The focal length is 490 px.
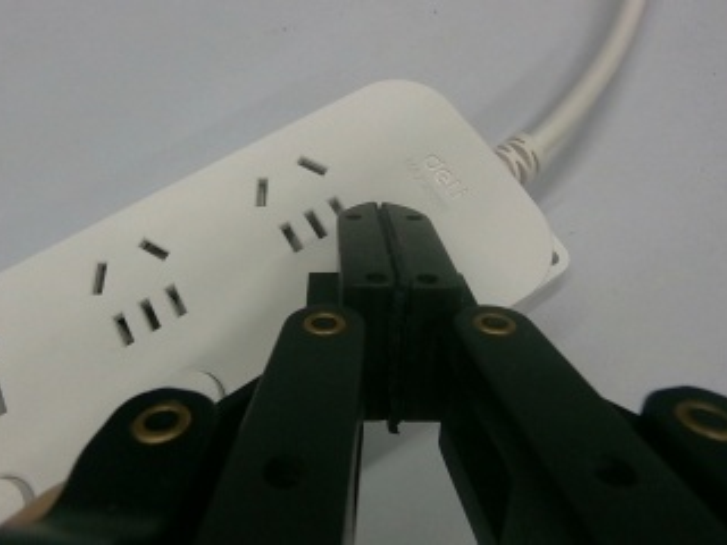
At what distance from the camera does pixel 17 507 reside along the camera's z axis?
0.091m

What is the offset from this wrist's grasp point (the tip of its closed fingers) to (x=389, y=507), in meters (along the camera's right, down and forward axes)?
(0.001, 0.050, 0.006)

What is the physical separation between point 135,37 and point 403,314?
0.163 metres

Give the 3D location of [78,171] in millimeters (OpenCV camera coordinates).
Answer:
(-94, -33, 157)

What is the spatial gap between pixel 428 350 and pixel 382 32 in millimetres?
136

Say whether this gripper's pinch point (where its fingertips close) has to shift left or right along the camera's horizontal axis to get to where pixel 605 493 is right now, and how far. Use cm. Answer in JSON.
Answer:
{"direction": "right", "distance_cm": 1.8}

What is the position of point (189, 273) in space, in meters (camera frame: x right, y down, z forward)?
(-0.039, 0.000, 0.109)

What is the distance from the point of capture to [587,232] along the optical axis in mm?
146

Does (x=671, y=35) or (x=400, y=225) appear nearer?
(x=400, y=225)

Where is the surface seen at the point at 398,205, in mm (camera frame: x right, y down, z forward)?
(8, -15, 115)

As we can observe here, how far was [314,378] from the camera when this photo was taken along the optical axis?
6.4cm

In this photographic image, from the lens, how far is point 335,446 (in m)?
0.055

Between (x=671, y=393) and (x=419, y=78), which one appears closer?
(x=671, y=393)

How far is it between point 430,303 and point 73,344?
0.254 feet

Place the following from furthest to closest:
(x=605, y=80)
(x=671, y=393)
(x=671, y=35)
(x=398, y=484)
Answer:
(x=671, y=35) → (x=605, y=80) → (x=398, y=484) → (x=671, y=393)

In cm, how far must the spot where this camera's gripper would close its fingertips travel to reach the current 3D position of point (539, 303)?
4.9

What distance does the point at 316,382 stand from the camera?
0.064 m

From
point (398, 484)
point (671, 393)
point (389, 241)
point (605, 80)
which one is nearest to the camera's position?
point (671, 393)

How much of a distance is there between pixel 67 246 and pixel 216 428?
0.076m

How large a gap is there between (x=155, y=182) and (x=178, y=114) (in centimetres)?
2.7

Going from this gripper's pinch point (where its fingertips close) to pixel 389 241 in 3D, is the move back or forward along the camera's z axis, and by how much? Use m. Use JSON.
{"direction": "back", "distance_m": 0.019}

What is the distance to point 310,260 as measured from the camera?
0.110 metres

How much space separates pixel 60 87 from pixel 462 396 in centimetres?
17.8

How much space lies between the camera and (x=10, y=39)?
0.178 meters

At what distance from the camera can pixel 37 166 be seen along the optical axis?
6.21 inches

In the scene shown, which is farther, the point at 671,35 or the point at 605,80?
the point at 671,35

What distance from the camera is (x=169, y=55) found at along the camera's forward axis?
0.571 feet
